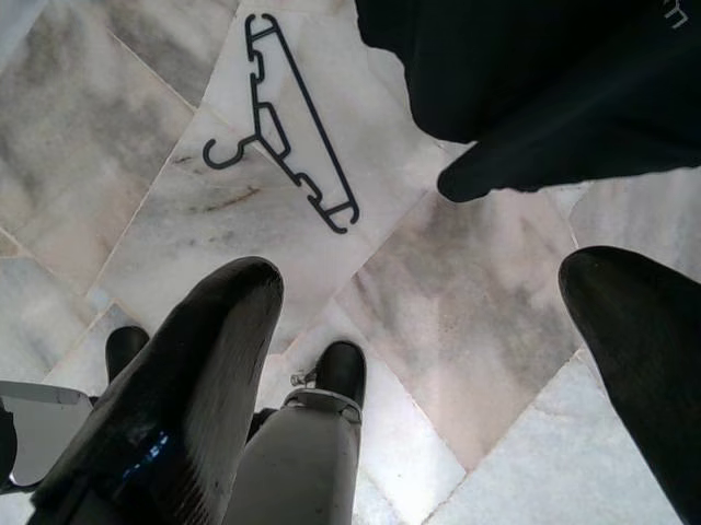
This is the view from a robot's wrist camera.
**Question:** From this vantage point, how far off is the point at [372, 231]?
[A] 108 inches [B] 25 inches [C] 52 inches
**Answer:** B

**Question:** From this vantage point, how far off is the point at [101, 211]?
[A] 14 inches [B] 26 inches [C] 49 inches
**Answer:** B

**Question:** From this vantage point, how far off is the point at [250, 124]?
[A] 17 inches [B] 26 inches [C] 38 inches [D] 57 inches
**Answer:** B

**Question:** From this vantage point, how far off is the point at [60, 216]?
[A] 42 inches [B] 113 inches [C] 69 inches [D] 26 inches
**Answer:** D

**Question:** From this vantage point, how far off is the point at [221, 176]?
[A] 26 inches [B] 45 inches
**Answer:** A

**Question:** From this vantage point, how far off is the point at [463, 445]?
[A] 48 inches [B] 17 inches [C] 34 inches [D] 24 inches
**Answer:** D

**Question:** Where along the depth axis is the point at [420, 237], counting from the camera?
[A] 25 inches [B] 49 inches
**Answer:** A

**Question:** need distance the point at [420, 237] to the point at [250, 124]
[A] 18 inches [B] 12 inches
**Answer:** B

